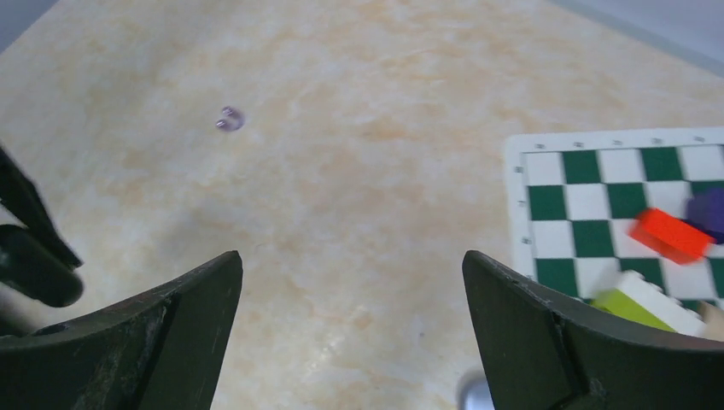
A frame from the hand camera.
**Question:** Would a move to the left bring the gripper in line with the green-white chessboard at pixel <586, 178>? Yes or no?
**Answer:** No

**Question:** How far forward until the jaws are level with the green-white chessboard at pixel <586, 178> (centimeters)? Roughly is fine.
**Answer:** 18 centimeters more.

